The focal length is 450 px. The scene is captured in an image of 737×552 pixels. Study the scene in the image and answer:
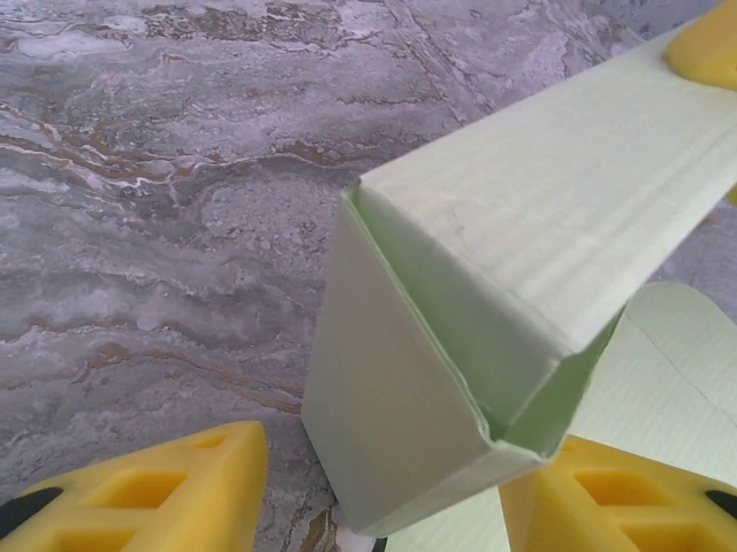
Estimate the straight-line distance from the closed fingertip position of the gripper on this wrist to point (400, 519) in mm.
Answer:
21

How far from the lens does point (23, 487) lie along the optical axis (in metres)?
0.111

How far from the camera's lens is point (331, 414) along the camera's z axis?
10.9cm

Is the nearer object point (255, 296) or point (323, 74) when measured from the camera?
point (255, 296)

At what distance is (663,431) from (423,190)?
190 mm

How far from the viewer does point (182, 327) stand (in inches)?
5.74

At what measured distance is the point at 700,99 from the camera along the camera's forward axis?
0.092 metres

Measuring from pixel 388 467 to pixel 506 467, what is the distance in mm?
30

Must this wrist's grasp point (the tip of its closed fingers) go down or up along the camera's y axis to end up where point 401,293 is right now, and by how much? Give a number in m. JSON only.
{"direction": "up", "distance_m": 0.033}

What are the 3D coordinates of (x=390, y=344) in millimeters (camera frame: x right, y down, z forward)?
(3, 11, 71)

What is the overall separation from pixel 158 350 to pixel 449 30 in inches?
12.00

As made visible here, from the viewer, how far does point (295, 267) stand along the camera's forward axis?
0.174 meters

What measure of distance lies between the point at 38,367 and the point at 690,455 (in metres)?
0.239

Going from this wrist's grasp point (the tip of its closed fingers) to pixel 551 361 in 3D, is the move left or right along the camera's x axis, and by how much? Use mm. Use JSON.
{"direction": "right", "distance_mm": 18}

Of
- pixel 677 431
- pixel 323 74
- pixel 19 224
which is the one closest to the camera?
pixel 19 224

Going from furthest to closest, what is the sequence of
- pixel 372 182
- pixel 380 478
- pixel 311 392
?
pixel 311 392, pixel 380 478, pixel 372 182

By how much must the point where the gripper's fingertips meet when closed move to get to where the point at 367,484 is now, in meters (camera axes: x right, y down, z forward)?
(-0.003, 0.012, 0.009)

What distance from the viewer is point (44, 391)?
4.82 inches

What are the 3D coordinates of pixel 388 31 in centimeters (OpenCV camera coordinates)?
(1.0, -16.1, 29.5)

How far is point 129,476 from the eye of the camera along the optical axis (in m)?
0.070

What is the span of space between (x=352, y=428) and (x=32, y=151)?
152 millimetres

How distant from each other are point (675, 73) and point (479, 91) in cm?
21.3

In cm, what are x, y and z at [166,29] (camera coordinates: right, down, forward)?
(-10.1, -12.0, 21.7)

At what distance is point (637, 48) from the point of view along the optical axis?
0.359 feet

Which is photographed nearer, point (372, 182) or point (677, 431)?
point (372, 182)

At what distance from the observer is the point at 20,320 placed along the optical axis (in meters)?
0.129

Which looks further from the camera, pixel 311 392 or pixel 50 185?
pixel 50 185
